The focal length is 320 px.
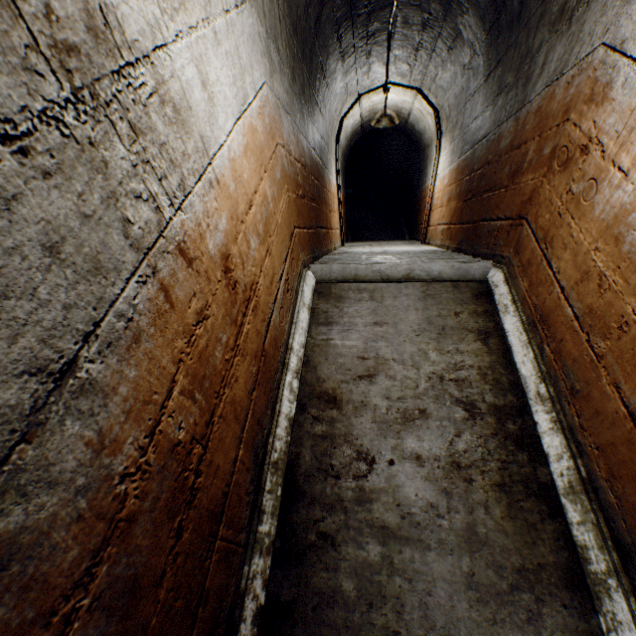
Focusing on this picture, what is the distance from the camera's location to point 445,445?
1966 millimetres

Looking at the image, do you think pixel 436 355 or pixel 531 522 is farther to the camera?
pixel 436 355

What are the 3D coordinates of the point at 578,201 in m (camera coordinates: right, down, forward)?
(1.40, -0.63, 1.71)

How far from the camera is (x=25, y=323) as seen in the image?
0.56 m

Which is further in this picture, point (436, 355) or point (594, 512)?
point (436, 355)

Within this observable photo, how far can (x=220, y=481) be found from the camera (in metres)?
1.30

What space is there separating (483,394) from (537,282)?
2.71 feet

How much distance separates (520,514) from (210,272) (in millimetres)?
1992

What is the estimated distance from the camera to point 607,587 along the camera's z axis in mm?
1418

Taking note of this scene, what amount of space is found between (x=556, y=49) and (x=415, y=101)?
3.65 m

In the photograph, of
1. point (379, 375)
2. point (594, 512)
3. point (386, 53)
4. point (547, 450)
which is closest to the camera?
point (594, 512)

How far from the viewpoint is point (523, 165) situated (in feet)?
7.65

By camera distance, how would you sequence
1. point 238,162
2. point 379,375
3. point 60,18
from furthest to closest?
point 379,375, point 238,162, point 60,18

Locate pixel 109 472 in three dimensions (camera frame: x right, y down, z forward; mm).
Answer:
(-486, 360, 742)

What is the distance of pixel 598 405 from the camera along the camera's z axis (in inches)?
61.0

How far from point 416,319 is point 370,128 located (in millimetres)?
5605

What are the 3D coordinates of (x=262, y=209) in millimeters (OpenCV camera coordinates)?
(-310, -612, 1788)

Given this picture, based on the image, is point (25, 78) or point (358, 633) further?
point (358, 633)

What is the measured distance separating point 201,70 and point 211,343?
3.21 ft

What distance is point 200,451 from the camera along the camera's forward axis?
3.74ft

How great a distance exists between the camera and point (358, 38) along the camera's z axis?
11.0ft

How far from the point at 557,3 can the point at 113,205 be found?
2.76 meters

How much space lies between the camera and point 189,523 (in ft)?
3.52
